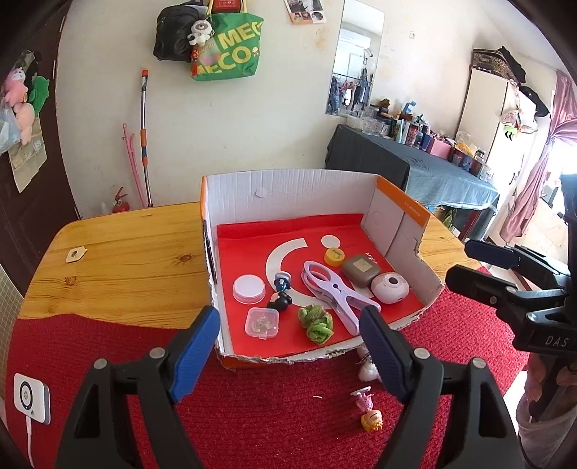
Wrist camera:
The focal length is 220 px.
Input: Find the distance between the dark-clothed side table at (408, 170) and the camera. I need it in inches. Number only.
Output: 31.0
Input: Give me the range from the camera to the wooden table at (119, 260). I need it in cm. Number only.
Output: 29.0
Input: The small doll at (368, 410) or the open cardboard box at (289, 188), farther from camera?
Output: open cardboard box
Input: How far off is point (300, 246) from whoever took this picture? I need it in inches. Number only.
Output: 14.0
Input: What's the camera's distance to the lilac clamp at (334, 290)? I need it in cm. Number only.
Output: 26.6
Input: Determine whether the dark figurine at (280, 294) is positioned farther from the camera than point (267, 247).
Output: No
